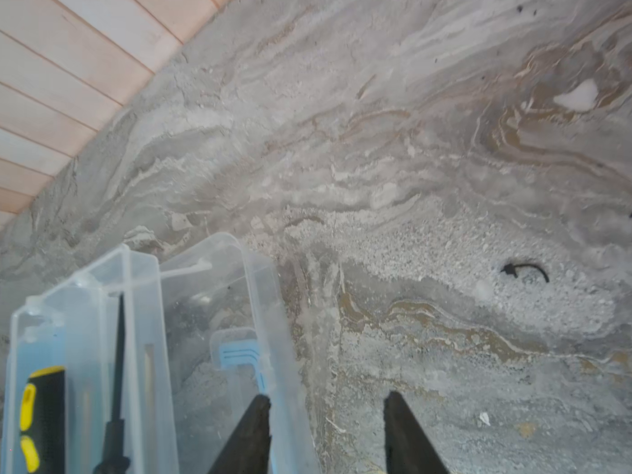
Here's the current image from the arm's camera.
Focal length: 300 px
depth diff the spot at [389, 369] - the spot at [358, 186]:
-35 mm
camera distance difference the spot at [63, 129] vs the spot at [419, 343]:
285 mm
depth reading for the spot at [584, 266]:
169 mm
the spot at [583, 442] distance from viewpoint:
158 mm
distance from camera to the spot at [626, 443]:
150 mm
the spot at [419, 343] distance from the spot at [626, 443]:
107 mm
